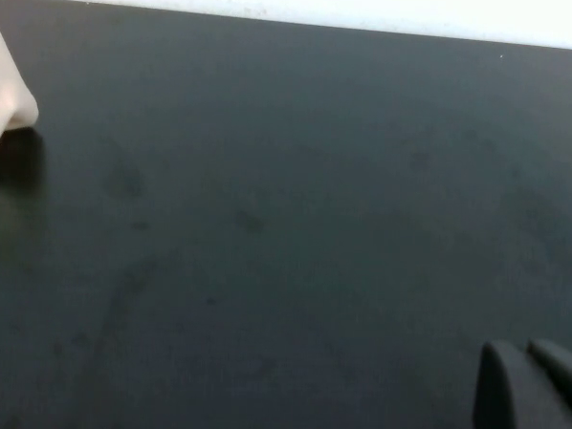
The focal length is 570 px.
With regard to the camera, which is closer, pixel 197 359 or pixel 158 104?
pixel 197 359

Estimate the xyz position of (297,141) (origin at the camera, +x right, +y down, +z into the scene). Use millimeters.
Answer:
(8, -50, 395)

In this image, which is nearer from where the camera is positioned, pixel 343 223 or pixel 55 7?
pixel 343 223

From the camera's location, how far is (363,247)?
32.4cm

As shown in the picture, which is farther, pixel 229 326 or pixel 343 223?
pixel 343 223

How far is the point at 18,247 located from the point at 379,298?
185mm

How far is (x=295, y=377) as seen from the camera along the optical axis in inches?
10.12

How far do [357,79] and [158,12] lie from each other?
0.19 m

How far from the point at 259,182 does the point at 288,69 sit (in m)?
0.15

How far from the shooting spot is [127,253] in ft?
0.98

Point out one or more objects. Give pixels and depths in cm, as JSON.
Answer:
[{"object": "pencil case", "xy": [6, 100], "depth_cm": 34.6}]

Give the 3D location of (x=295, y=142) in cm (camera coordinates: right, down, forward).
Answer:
(0.6, -4.9, 39.4)

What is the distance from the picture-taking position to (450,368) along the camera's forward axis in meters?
0.27

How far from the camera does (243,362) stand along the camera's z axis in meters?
0.26

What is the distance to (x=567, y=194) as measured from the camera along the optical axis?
0.39 meters

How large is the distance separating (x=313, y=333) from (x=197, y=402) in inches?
2.52

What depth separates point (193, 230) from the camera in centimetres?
31.9

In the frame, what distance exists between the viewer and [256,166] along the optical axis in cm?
36.8
